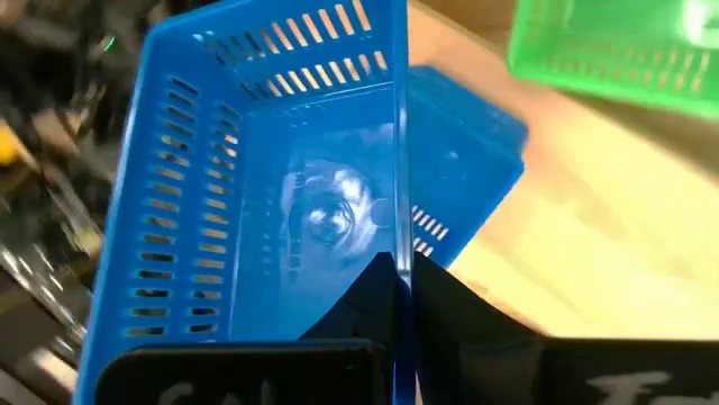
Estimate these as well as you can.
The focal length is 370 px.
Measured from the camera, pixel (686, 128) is 22.1 centimetres away.
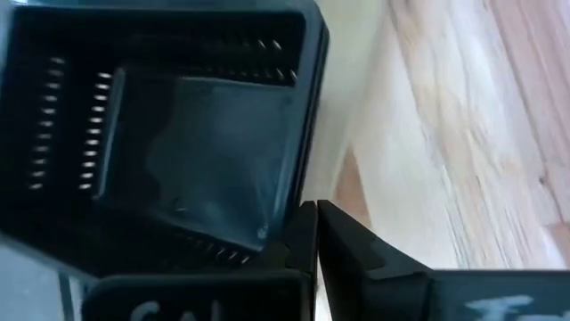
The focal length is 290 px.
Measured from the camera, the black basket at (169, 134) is 22.4 centimetres away.
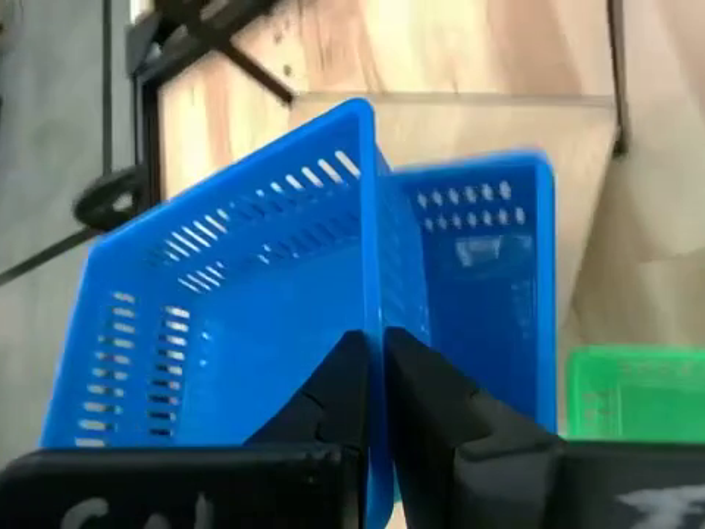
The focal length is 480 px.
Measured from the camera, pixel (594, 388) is 21.7 centimetres away.
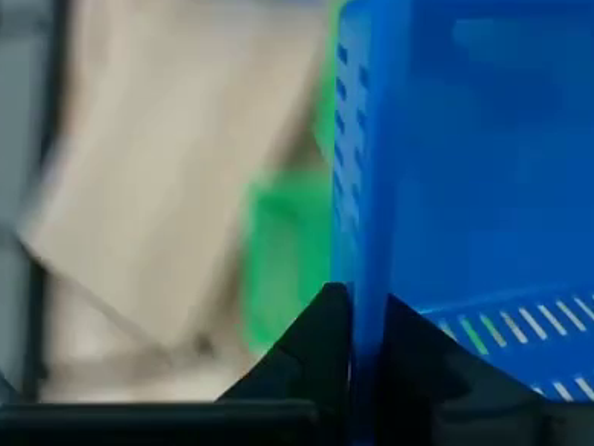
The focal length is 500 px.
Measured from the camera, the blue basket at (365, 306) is 7.9 centimetres away.
